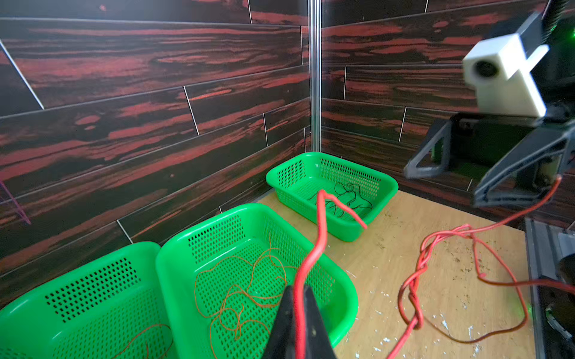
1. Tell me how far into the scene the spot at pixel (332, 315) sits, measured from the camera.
0.374 m
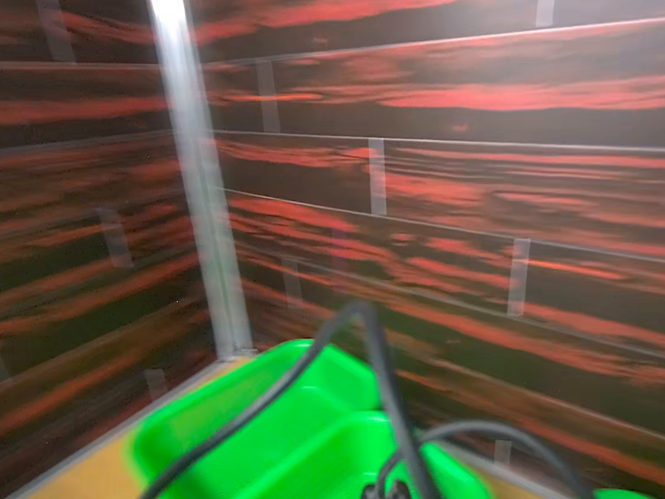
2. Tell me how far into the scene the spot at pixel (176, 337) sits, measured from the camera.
0.970 m
